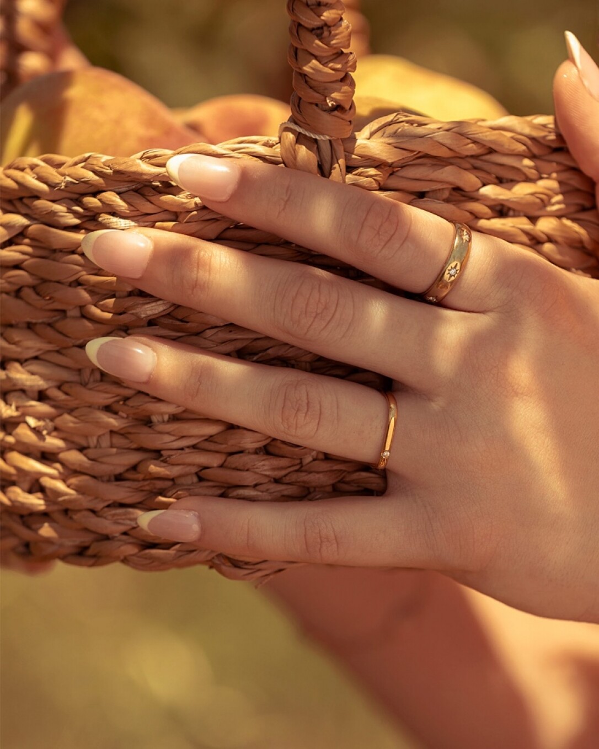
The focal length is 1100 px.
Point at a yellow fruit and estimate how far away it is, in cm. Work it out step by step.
Position in the image: (418, 90)
Endpoints: (353, 75), (506, 112)
Size in the image = √((506 − 353)² + (112 − 75)²) = 157 px
Actual size ≈ 4.6 cm
Depth = focal length × actual size / size in the image = 1100 × 4.6 / 157 = 32.2 cm
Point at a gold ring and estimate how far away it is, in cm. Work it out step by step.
Position in the image: (450, 265)
Endpoints: (433, 303), (468, 228)
Size in the image = √((468 − 433)² + (303 − 228)²) = 83 px
Actual size ≈ 1.8 cm
Depth = focal length × actual size / size in the image = 1100 × 1.8 / 83 = 23.9 cm
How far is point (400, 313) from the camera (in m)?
0.242
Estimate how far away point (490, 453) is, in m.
0.246
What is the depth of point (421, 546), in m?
0.252
